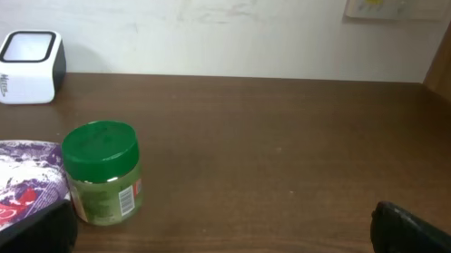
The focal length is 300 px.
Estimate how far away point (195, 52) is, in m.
0.613
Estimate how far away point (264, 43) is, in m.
0.620
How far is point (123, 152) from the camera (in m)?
0.260
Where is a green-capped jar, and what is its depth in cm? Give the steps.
Pixel: (101, 144)
Endpoints: (96, 121), (110, 224)
Size in pixels = sqrt((110 - 96)^2 + (224 - 121)^2) = 104 px
Actual size ≈ 10.1 cm
Distance from the camera = focal length * actual size / size in pixels = 300 * 10.1 / 104 = 29.1 cm
